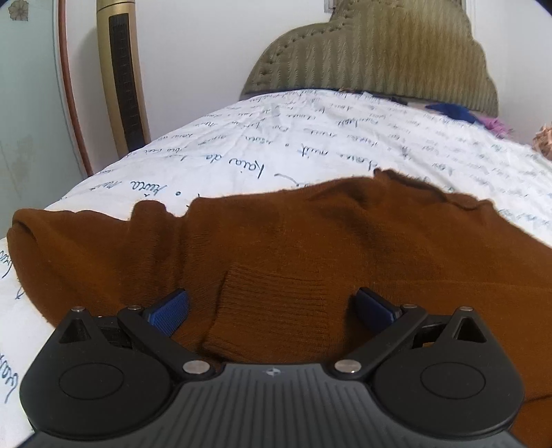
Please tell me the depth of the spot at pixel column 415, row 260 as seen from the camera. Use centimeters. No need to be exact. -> 16 cm
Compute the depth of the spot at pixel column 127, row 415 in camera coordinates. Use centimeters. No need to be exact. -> 4 cm
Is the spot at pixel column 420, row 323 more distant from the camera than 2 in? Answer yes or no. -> yes
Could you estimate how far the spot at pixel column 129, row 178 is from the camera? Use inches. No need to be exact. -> 9 in
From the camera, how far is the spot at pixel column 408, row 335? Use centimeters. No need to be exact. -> 7 cm
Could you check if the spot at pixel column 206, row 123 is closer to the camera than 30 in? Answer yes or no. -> yes
